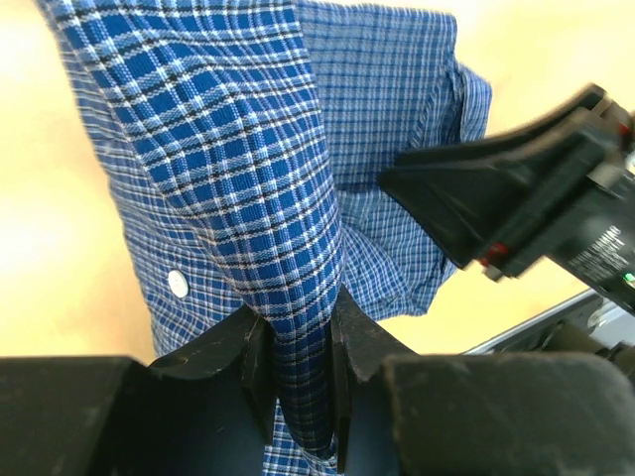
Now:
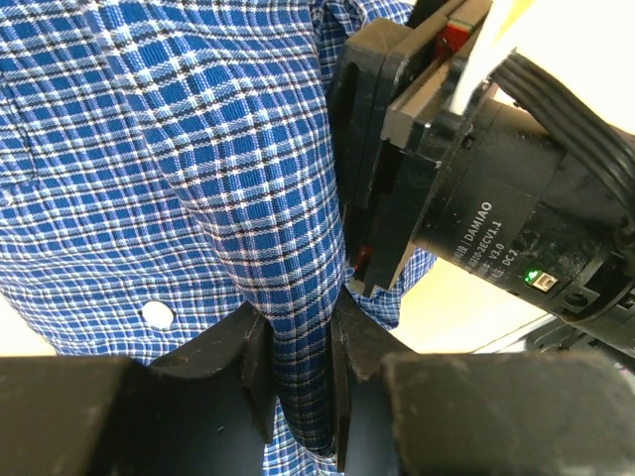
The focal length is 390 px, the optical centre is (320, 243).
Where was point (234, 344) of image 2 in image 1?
on the gripper
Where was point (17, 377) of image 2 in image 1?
on the gripper
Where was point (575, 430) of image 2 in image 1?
on the gripper
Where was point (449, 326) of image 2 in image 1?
[449, 326]
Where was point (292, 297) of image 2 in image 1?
moved
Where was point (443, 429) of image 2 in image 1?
on the gripper
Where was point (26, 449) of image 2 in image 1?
on the gripper
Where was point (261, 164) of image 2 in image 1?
moved
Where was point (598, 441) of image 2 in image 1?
on the gripper
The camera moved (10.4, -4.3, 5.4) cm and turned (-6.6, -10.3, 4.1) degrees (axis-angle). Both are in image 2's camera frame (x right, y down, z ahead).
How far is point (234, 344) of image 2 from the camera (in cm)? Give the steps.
Same point in image 1: it moves with the camera, so can't triangulate
Depth by eye: about 8.3 cm
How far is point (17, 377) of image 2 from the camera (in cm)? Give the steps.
Same point in image 1: it moves with the camera, so can't triangulate
Depth by eye: about 3.3 cm
